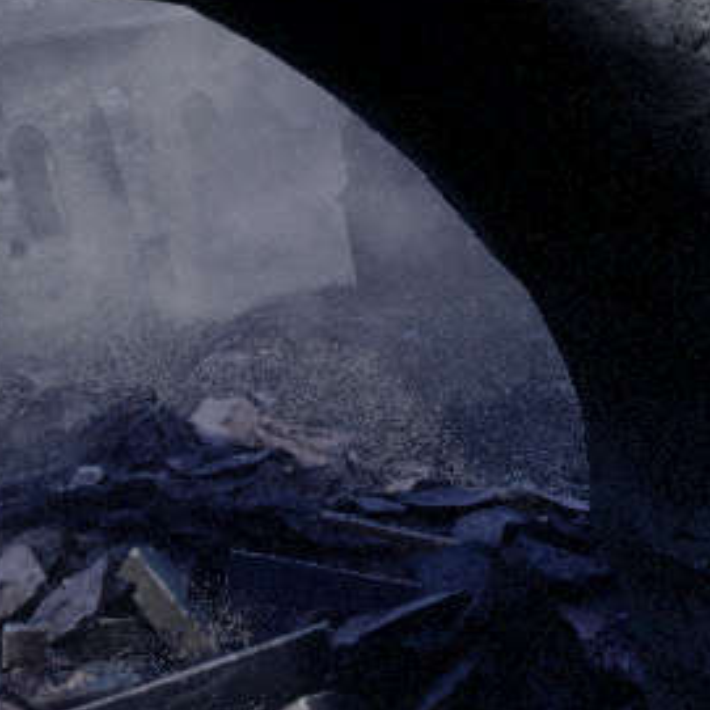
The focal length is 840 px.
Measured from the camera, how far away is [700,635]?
75.1 inches

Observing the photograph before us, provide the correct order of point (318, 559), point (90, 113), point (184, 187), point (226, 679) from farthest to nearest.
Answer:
point (184, 187) → point (90, 113) → point (318, 559) → point (226, 679)

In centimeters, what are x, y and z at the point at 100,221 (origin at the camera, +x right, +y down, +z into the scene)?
(-598, -314, 1865)

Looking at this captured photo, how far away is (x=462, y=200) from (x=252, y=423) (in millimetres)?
5835

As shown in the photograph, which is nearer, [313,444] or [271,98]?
[313,444]

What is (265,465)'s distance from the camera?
252 inches

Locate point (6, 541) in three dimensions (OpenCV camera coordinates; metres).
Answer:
(-2.13, 1.12, 4.97)

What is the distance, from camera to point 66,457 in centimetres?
788

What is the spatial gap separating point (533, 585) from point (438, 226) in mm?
10169

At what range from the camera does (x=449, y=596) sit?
143 inches

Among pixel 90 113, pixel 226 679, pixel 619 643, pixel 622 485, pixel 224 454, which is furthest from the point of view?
pixel 90 113

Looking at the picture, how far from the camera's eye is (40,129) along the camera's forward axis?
17779mm

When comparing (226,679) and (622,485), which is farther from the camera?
(226,679)

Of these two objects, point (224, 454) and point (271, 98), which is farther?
point (271, 98)

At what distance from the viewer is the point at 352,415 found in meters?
8.26

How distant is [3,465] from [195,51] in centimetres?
1408

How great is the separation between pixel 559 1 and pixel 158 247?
17613mm

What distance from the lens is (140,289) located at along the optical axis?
18.9 m

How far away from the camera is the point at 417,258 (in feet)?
44.0

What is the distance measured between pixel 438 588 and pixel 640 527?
93.9 inches

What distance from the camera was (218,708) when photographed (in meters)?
3.69

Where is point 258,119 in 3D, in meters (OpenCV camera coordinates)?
(-2.47, -5.94, 20.35)

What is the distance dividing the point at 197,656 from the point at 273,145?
58.5 feet
